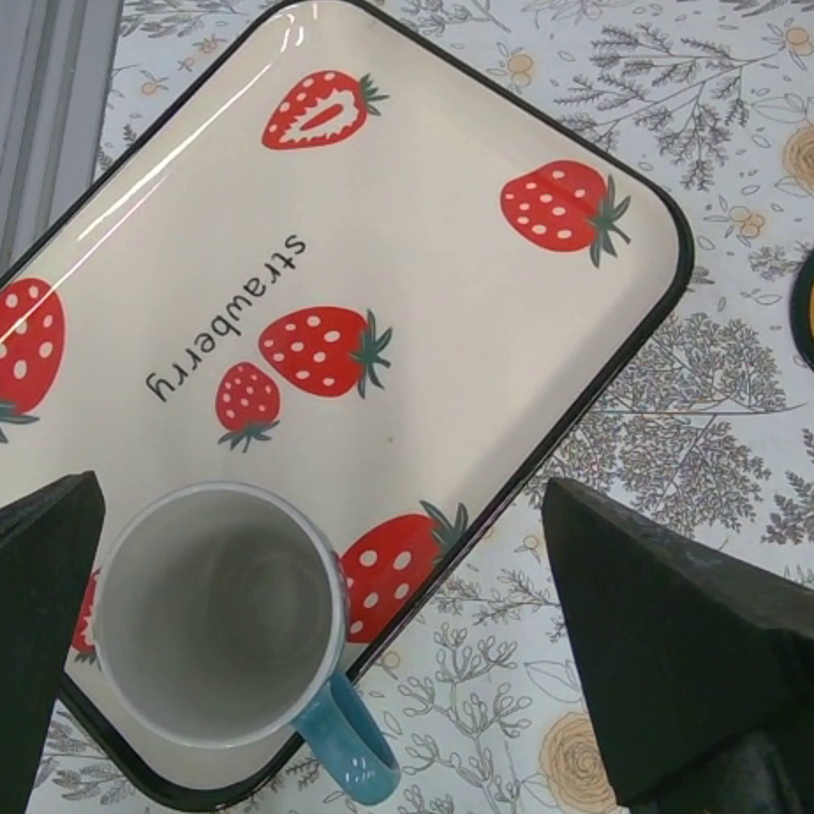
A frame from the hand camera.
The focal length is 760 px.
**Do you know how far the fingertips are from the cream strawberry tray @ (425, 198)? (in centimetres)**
My estimate: 26.8 centimeters.

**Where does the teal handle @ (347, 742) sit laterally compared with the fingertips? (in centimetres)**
Maybe 0.8 centimeters right.

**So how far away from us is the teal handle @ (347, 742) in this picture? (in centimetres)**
Approximately 24.1 centimeters.

